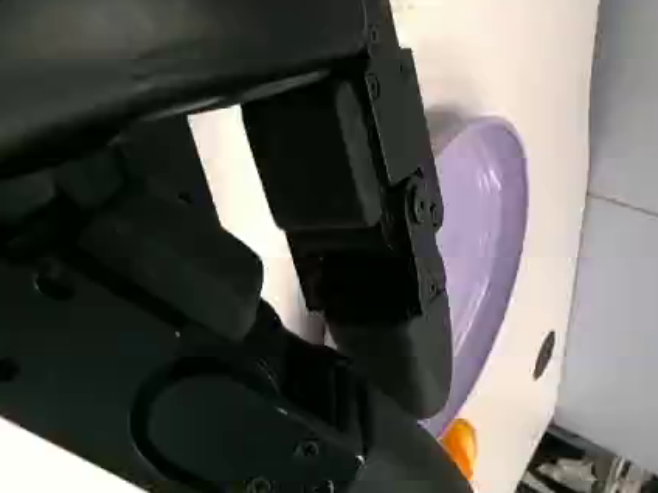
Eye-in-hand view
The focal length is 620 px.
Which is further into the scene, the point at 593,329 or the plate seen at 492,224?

That would be the point at 593,329.

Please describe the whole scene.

A black robotic gripper fills much of the left side of the view, reaching over a white surface. Beyond its fingers lies a shallow purple dish, with a shiny orange object partly visible near its lower edge. Along the right side are a small dark oval on the white surface, pale grey panels or tiles, and some clutter in the bottom corner.

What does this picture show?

The picture shows a black robotic gripper in close-up over a white surface, beside a purple dish and a partly hidden orange object.

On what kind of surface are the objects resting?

A white, table-like surface

